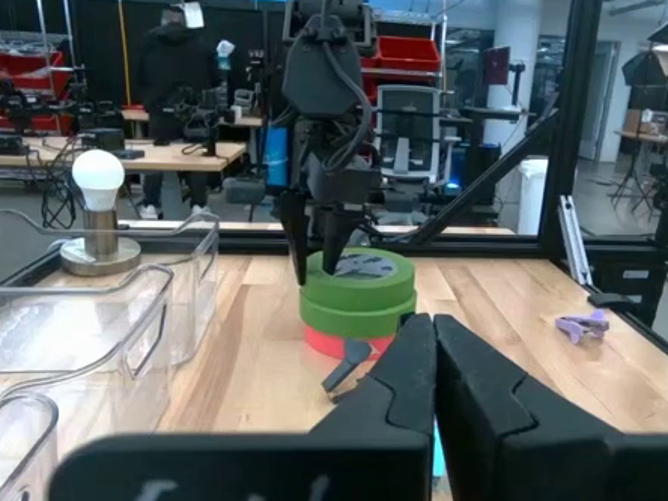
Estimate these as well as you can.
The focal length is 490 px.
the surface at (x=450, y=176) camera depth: 3.50 m
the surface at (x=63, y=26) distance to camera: 3.79 m
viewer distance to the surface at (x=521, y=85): 3.51 m
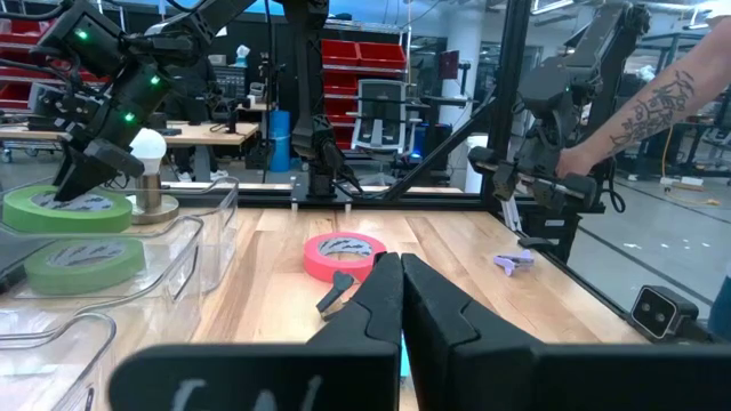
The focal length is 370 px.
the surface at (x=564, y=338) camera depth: 0.40 m
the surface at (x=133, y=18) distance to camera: 3.48 m
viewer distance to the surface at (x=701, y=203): 3.76 m
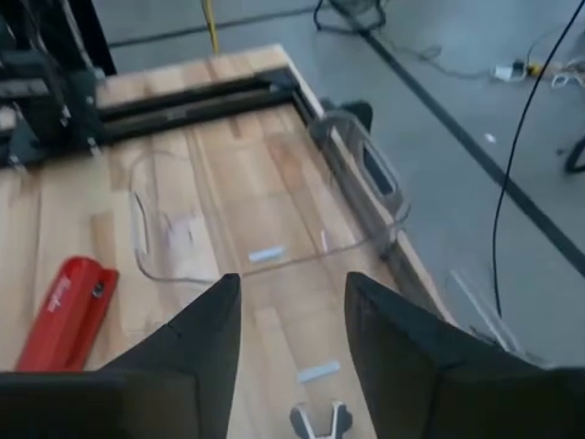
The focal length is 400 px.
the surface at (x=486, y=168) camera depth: 1.74 m
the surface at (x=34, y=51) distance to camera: 0.33 m
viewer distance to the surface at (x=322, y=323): 0.41 m
